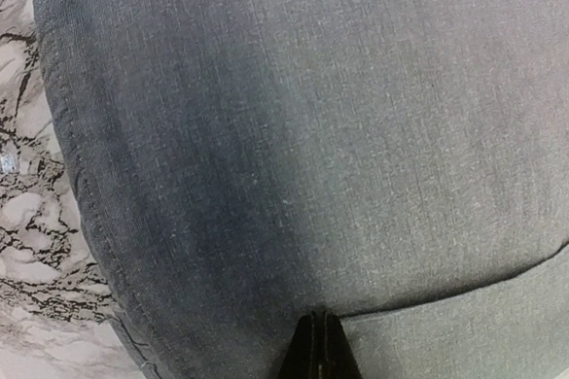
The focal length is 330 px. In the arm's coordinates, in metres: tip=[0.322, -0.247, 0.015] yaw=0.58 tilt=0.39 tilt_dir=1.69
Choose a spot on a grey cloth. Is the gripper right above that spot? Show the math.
Grey cloth: at (357, 118)
Where the gripper would land: (317, 322)
Error right in the picture ~ 0.013 m
Error up in the picture ~ 0.065 m
Picture right, in the arm's axes = (cos(yaw), sin(yaw)) = (cos(0.58), sin(0.58)) = (0.836, 0.548)
Picture up, in the arm's axes = (-sin(yaw), cos(yaw)) = (-0.548, 0.836)
Move = error right * picture right + error up * picture up = 0.013 * (0.836, 0.548) + 0.065 * (-0.548, 0.836) = (-0.025, 0.061) m
Goal = tip + move = (0.322, -0.247) + (-0.025, 0.061) = (0.297, -0.186) m
Distance to move = sqrt((-0.025)**2 + 0.061**2) = 0.066 m
Lined up (within 0.02 m)? 0.066 >= 0.02, so no
